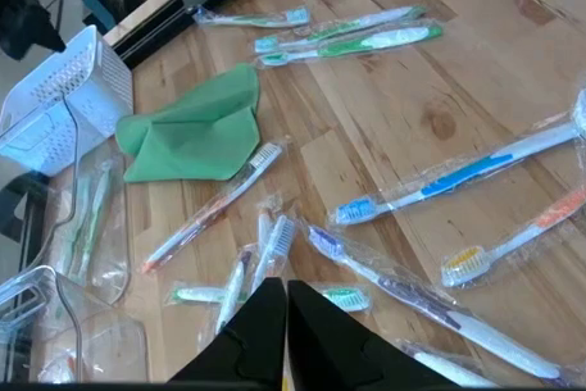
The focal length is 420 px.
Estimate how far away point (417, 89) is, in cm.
34.8
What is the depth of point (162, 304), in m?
0.390
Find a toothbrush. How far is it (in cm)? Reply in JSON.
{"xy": [362, 210], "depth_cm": 31.0}
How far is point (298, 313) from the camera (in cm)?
8.7
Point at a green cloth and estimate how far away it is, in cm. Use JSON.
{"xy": [192, 140], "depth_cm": 44.6}
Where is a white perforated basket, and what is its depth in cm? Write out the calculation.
Location: (45, 132)
Edge pixels: (5, 155), (123, 62)
Apparent span = sqrt((123 - 5)^2 + (155 - 62)^2) = 150 px
Real span ≈ 21.1 cm
Distance = focal length * real span / apparent span = 420 * 21.1 / 150 = 59.1 cm
